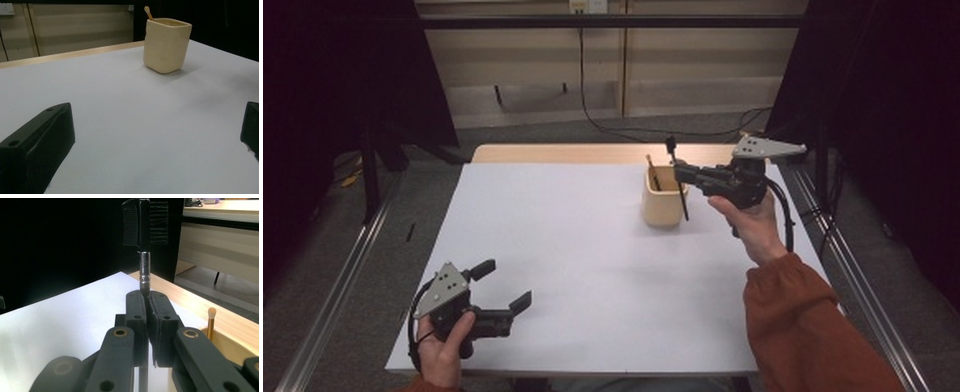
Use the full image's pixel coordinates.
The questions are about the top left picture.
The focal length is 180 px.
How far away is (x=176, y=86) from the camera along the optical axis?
36.9 cm

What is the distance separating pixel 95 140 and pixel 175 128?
0.12 metres

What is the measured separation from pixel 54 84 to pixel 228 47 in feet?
3.44

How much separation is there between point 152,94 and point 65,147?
0.886ft

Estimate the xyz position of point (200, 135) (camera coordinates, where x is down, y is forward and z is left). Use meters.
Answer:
(0.056, 0.250, -0.105)

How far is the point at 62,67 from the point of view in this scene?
409mm

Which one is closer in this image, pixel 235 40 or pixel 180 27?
pixel 180 27

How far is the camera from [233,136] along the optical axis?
25.2 cm

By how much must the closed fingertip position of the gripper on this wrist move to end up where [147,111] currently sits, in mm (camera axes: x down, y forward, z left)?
(17, 177, -14)

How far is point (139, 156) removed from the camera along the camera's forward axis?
215 millimetres

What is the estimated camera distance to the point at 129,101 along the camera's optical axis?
0.31 m

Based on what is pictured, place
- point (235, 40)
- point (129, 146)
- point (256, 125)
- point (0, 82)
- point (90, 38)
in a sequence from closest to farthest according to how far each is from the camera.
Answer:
point (256, 125) → point (129, 146) → point (0, 82) → point (235, 40) → point (90, 38)

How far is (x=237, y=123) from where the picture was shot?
0.28m

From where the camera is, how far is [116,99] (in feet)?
1.03

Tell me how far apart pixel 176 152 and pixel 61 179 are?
13.8 cm

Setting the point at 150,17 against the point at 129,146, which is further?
the point at 150,17

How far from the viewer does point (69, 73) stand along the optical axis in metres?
0.39

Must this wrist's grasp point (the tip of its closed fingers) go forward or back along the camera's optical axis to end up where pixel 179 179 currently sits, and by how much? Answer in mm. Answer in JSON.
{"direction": "forward", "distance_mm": 78}

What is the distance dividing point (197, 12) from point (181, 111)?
1.13 m

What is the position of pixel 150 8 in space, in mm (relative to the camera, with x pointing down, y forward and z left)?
(-724, 1422, -169)

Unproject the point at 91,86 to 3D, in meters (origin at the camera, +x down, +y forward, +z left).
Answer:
(-0.020, 0.346, 0.072)

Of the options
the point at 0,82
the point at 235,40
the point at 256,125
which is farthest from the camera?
the point at 235,40

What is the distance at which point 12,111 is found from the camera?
0.27 metres

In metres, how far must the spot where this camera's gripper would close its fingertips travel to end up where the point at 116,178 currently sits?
0.12

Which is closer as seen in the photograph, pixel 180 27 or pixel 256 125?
pixel 256 125

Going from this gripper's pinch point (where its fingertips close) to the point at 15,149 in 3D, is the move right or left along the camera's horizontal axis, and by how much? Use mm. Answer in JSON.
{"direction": "left", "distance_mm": 50}
